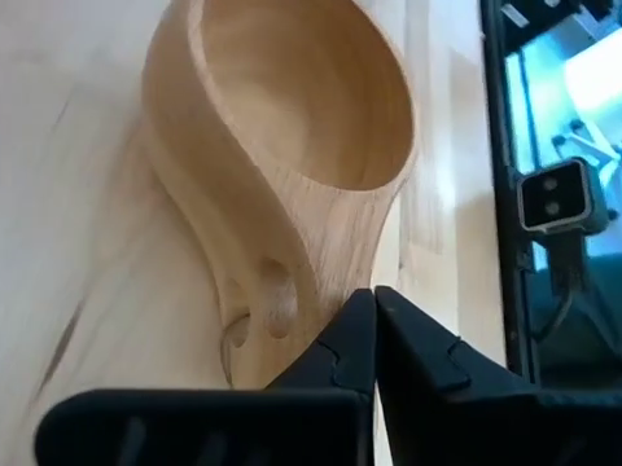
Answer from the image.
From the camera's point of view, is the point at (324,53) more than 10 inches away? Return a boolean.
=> False
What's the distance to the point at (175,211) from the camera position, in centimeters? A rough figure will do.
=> Approximately 16 centimeters.
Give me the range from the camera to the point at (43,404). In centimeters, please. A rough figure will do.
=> Approximately 12 centimeters.
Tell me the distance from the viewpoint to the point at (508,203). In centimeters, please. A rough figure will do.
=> Approximately 30 centimeters.
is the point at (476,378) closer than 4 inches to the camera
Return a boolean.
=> True
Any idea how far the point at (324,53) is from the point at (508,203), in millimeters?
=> Approximately 203 millimeters.
